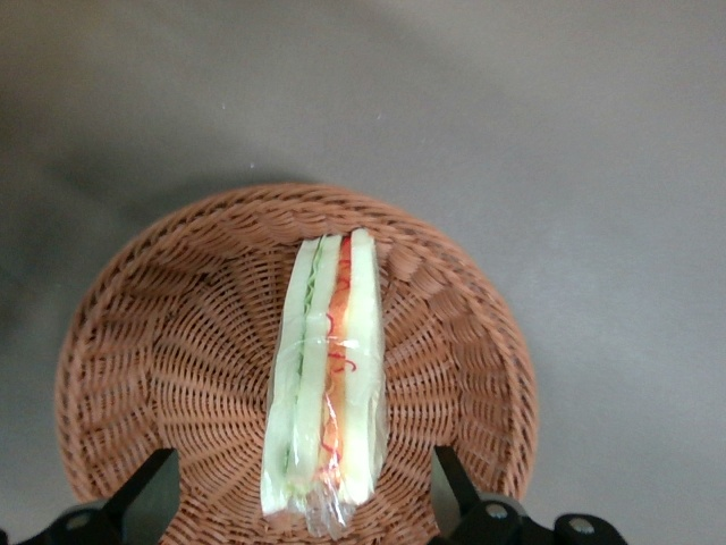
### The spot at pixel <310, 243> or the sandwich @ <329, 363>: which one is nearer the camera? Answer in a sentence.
That would be the sandwich @ <329, 363>.

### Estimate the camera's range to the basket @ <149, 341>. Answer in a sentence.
I'd say 29.5 centimeters.

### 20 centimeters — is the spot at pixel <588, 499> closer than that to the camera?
No

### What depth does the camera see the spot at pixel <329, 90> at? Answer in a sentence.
I'd say 28.9 centimeters.

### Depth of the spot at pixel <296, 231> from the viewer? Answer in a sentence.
I'd say 27.0 centimeters.

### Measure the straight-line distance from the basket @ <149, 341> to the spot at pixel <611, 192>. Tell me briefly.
Best guess: 32.8 centimeters.

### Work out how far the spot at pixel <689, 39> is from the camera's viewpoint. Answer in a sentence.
The depth is 28.3 centimeters.

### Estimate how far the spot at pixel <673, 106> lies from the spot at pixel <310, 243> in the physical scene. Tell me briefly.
Straight line: 25.5 centimeters.

